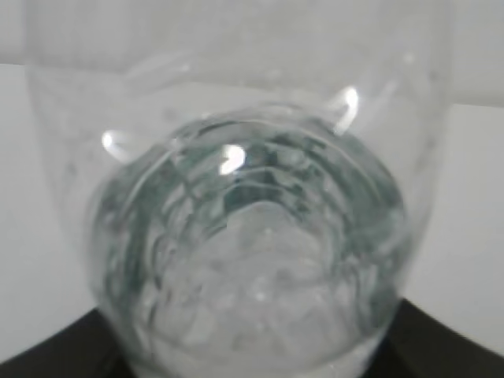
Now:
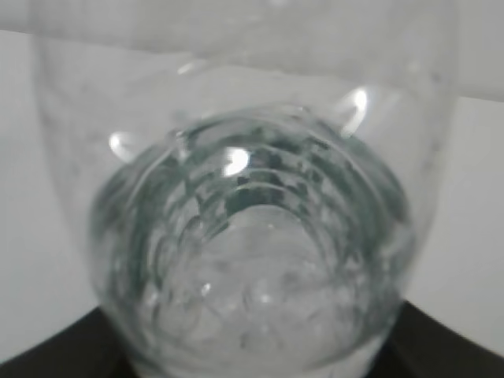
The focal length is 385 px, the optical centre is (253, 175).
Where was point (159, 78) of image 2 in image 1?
[118, 102]
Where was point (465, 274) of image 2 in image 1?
[488, 331]
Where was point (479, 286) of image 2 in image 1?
out of view
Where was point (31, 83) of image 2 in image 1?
out of view
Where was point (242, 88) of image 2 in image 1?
[212, 108]
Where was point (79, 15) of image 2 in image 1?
[30, 37]
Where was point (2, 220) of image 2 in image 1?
out of view
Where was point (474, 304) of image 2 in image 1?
out of view
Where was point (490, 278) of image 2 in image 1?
out of view
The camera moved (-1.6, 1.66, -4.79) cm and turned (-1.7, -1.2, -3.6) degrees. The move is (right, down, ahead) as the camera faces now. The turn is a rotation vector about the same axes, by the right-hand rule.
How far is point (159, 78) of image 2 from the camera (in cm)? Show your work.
Same point in image 1: (118, 102)
Lens distortion: small
Corrected for the turn = (118, 102) rotated by (1.7, 1.2, 3.6) degrees = (131, 83)
Parallax in x = 131 - 159 = -28 px
Pixels from centre = 131 - 253 = -122 px
Depth = (focal length * move right - pixels from centre * move ahead) / parallax = (385 * (-1.6) - (-122) * (-4.79)) / (-28) = (-616 - 584.38) / (-28) = -1200.38 / (-28) = 42.9 cm
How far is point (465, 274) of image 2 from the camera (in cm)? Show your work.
Same point in image 1: (488, 331)
Lens distortion: small
Corrected for the turn = (488, 331) rotated by (1.7, 1.2, 3.6) degrees = (486, 334)
Parallax in y = 334 - 274 = 60 px
Pixels from centre = 334 - 175 = 159 px
Depth = (focal length * move down - pixels from centre * move ahead) / parallax = (385 * 1.66 - 159 * (-4.79)) / 60 = (639.1 - (-761.61)) / 60 = 1400.71 / 60 = 23.3 cm
